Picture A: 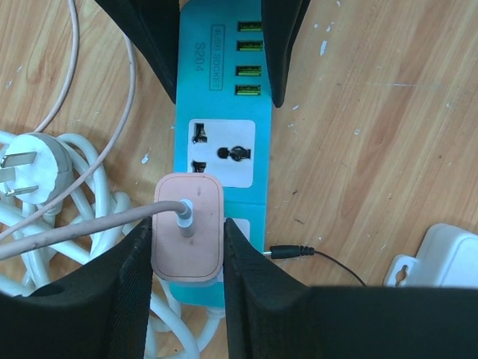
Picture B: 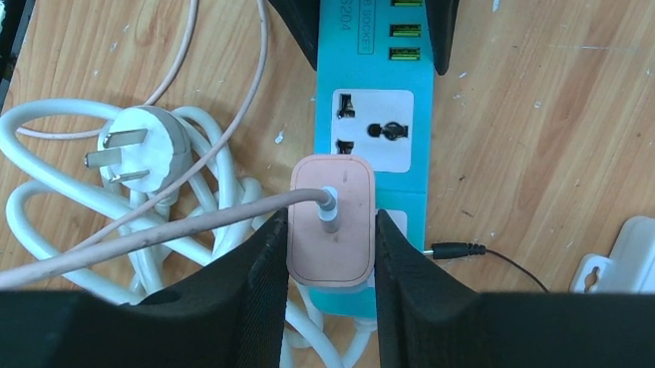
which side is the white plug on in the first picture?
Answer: left
